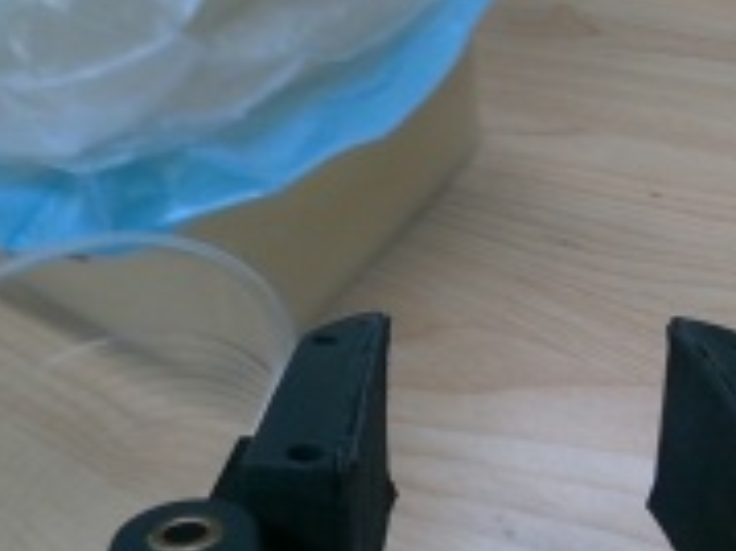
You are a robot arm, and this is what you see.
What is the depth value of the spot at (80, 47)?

161 mm

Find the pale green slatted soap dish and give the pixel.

not in view

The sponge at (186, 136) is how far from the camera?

not in this picture

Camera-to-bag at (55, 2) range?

157 mm

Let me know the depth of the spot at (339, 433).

77 mm

